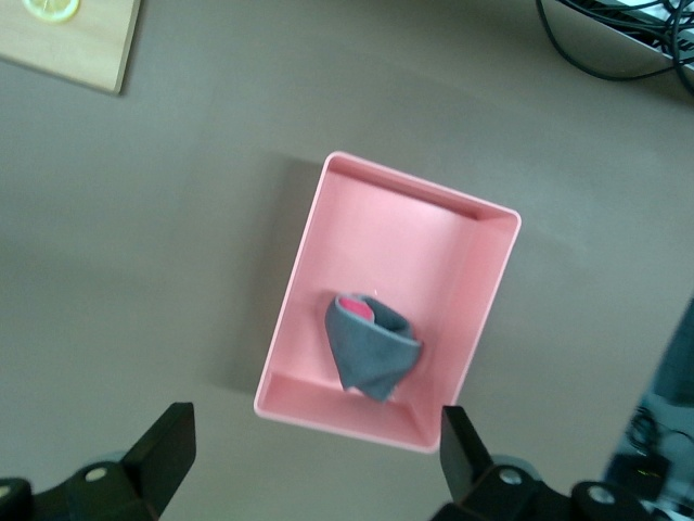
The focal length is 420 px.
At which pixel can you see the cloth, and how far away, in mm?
[369, 347], 551 mm
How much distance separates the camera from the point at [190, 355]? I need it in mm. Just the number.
577
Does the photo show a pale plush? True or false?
false
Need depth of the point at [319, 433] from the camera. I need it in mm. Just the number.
620
